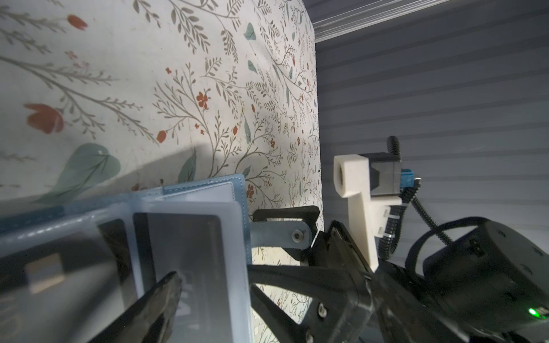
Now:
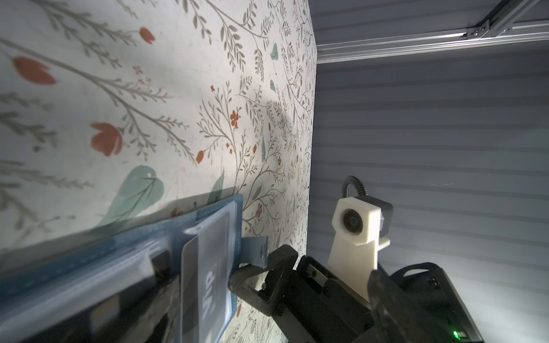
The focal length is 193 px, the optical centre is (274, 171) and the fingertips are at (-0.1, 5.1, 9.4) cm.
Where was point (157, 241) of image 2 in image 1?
[108, 211]
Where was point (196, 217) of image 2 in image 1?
[163, 193]
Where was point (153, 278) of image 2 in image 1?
[101, 241]
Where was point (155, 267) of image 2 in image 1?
[103, 232]
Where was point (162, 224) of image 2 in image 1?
[120, 197]
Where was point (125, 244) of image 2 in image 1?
[76, 211]
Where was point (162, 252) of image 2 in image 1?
[112, 220]
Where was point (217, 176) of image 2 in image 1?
[187, 155]
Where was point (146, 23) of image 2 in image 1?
[75, 11]
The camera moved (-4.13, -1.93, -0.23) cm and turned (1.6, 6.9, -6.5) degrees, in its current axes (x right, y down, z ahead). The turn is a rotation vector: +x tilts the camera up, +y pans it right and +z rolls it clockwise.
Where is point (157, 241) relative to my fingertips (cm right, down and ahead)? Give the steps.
Match in image 1: (108, 211)
Lens distortion: small
Without the rotation = (108, 211) rotated by (-1.6, -6.9, 6.5) degrees = (57, 199)
Parallax in x = 57 - 157 = -100 px
Pixels from centre = 57 - 274 = -217 px
Depth = (focal length * move right - pixels from centre * move ahead) / parallax = (193 * (-4.13) - (-217) * (-0.23)) / (-100) = (-797.09 - 49.91) / (-100) = -847 / (-100) = 8.5 cm
Right of the camera ~ -5.2 cm
Down from the camera ~ 2.9 cm
Offset = (right, down, depth) - fingertips = (-5.2, 2.9, 8.5) - (-0.1, 5.1, 9.4) = (-5.1, -2.2, -0.9) cm
Would closing now pinch that exact spot? no
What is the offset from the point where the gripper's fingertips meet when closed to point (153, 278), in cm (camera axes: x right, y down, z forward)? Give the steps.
Match in image 1: (101, 241)
Lens distortion: small
Without the rotation = (101, 241) rotated by (-1.6, -6.9, 6.5) degrees = (43, 233)
Parallax in x = 43 - 153 = -110 px
Pixels from centre = 43 - 274 = -231 px
Depth = (focal length * move right - pixels from centre * move ahead) / parallax = (193 * (-4.13) - (-231) * (-0.23)) / (-110) = (-797.09 - 53.13) / (-110) = -850.22 / (-110) = 7.7 cm
Right of the camera ~ -4.9 cm
Down from the camera ~ 4.0 cm
Offset = (right, down, depth) - fingertips = (-4.9, 4.0, 7.7) - (-0.1, 5.1, 9.4) = (-4.8, -1.1, -1.7) cm
Would closing now pinch that exact spot? maybe
